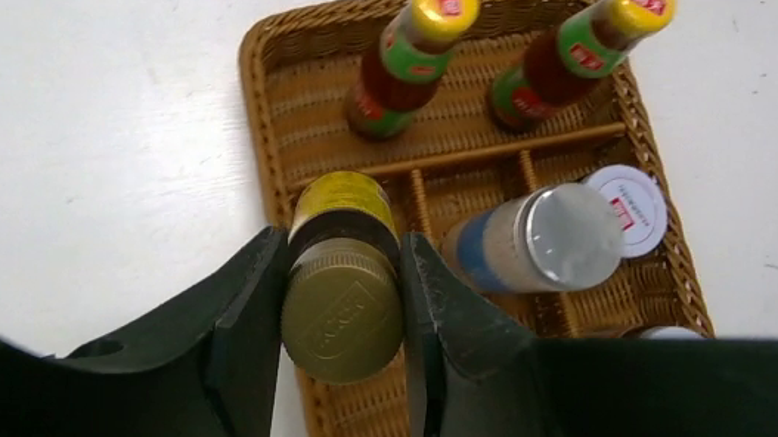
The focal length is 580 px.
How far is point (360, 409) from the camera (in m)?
0.41
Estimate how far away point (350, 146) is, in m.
0.46
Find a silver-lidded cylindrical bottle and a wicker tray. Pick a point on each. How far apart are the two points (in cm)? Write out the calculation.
Silver-lidded cylindrical bottle: at (548, 239), depth ≈ 30.4 cm
Wicker tray: at (453, 166), depth ≈ 42.8 cm
Gap in the image plane ≈ 5.2 cm
Depth gap = 42.8 - 30.4 = 12.4 cm
Straight-line distance = √(gap in the image plane² + depth gap²) = √(5.2² + 12.4²) = 13.4 cm
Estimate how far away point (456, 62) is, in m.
0.48
